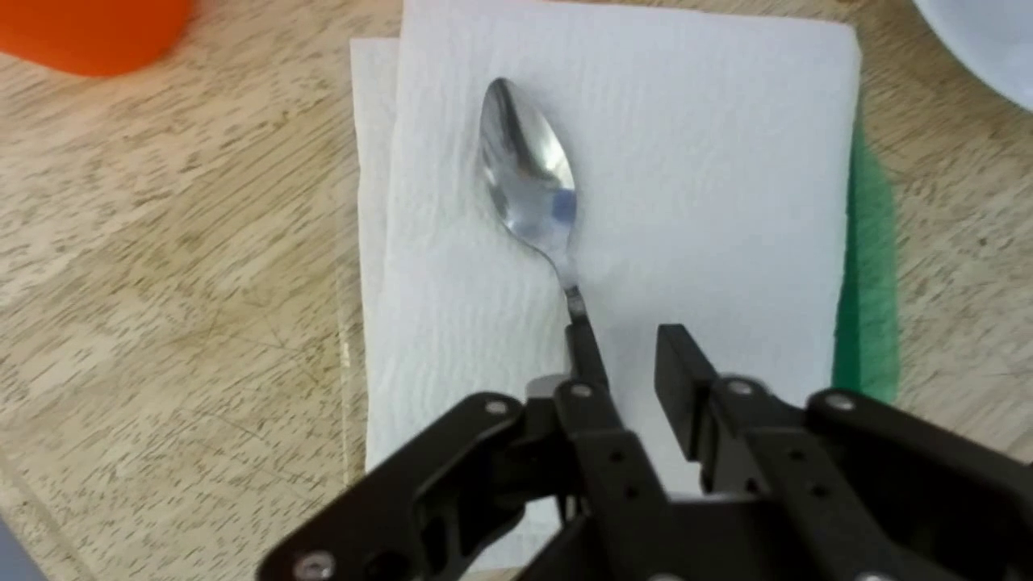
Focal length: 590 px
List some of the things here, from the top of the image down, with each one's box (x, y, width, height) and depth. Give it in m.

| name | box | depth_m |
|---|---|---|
| orange plastic object | [0, 0, 191, 77] | 0.160 |
| white paper napkin | [353, 0, 506, 492] | 0.188 |
| silver metal spoon | [480, 78, 105, 242] | 0.181 |
| green plastic object | [833, 122, 67, 281] | 0.202 |

